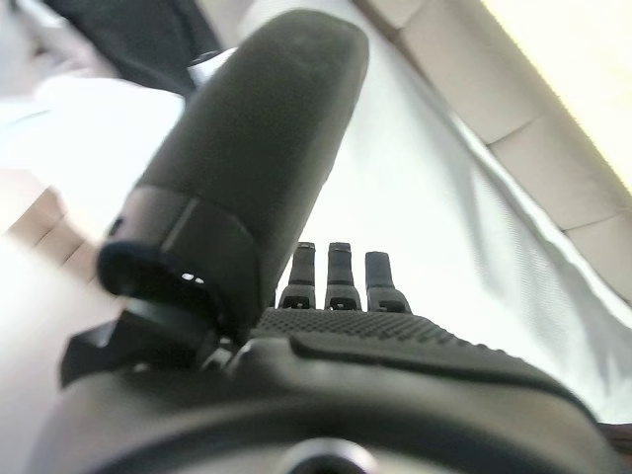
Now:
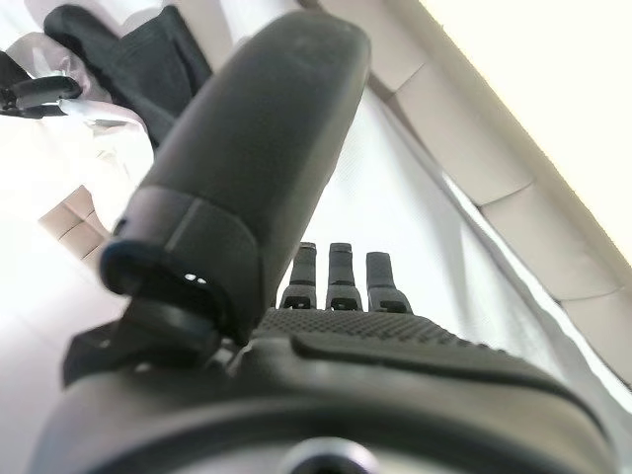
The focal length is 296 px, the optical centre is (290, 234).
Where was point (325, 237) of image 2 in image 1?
[338, 196]
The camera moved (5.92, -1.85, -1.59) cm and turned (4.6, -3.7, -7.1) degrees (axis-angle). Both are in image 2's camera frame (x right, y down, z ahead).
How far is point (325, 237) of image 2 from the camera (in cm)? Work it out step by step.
Match in image 1: (338, 196)
Lens distortion: small
Without the rotation = (338, 196) rotated by (-4.6, 3.7, 7.1) degrees = (360, 227)
Shift in x = 360 - 325 = 35 px
Pixels from centre = 360 - 290 = 70 px
Depth = (focal length * move right - pixels from centre * move ahead) / shift = (296 * 5.92 - 70 * (-1.59)) / 35 = (1752.32 - (-111.3)) / 35 = 1863.62 / 35 = 53.2 cm
